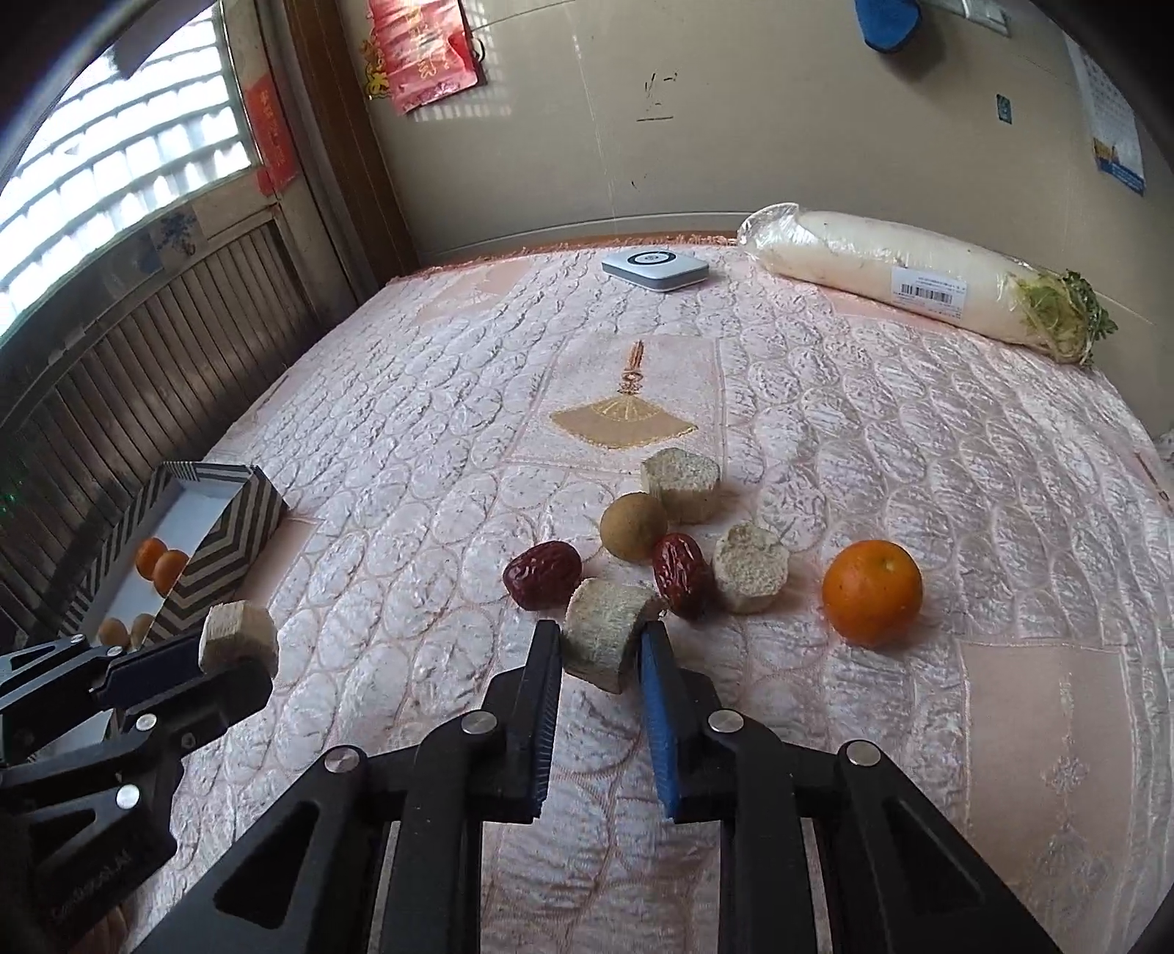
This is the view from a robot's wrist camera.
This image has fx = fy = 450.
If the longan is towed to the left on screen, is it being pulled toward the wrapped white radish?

no

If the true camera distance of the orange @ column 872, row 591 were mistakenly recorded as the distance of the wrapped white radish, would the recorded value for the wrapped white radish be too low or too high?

too low

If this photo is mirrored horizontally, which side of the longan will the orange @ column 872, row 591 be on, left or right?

left

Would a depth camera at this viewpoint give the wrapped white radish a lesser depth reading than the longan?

no

